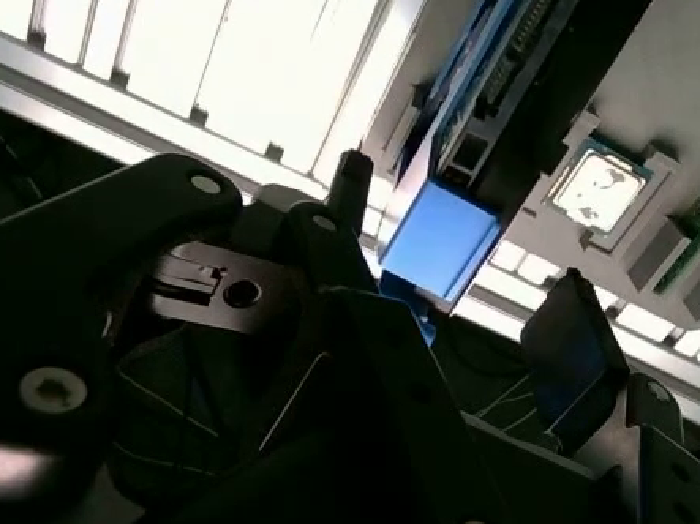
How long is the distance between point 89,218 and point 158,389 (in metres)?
1.478

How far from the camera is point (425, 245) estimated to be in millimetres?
154

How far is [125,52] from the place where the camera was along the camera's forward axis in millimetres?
305

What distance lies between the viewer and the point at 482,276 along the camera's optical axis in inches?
13.13

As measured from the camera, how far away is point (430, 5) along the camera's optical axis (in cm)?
27.4

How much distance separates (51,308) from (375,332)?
0.131 ft

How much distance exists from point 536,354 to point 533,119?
5.5 centimetres

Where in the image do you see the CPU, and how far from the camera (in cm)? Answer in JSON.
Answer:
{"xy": [594, 188], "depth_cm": 28.2}

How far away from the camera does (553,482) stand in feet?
0.281

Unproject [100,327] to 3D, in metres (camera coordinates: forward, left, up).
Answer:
(0.073, 0.028, -0.007)

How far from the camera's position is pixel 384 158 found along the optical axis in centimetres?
30.1

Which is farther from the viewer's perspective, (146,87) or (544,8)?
(146,87)

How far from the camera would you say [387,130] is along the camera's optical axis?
0.299 meters

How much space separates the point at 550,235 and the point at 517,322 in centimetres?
5.9

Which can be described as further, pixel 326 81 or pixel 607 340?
pixel 326 81

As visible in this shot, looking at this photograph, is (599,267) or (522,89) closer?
(522,89)

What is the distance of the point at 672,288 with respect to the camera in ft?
1.014

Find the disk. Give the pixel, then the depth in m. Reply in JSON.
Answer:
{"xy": [443, 245], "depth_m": 0.153}

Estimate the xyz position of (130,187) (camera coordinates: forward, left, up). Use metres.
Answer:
(0.097, 0.033, 0.011)
